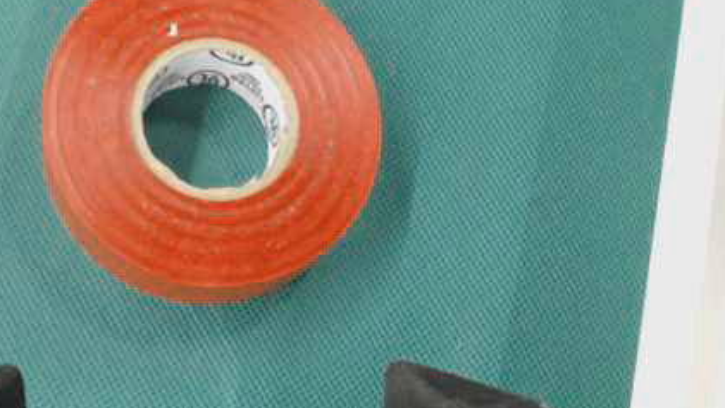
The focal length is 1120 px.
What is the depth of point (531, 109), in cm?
27.1
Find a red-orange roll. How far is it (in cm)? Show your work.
Position in the image: (179, 23)
Edge pixels: (43, 130), (381, 130)
Apparent size = 381 - 43 = 338 px
Real size ~ 7.3 cm
Distance = focal length * real size / apparent size = 1120 * 7.3 / 338 = 24.2 cm
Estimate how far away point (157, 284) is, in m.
0.24
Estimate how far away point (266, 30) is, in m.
0.24
